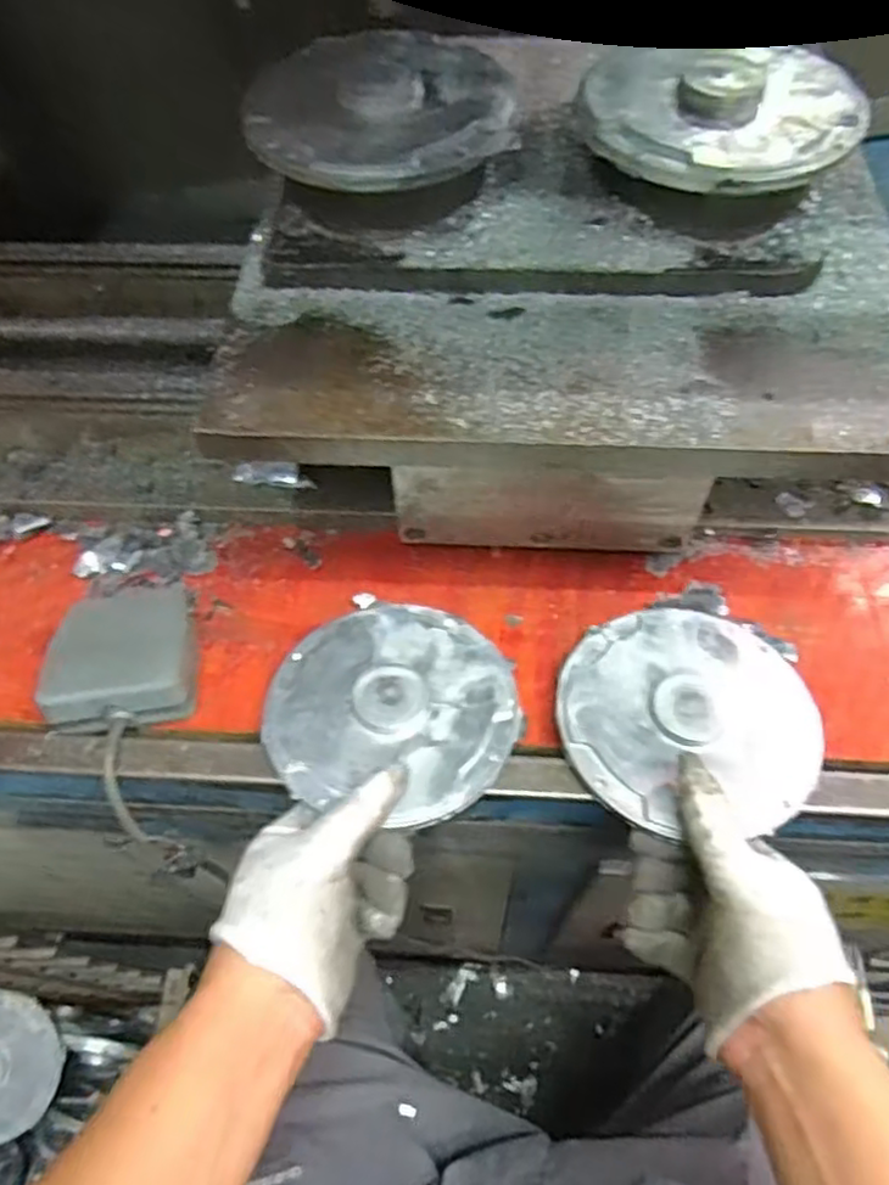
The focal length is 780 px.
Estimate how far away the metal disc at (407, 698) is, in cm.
44.4
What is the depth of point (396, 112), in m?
0.399
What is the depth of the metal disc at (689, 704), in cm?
43.4
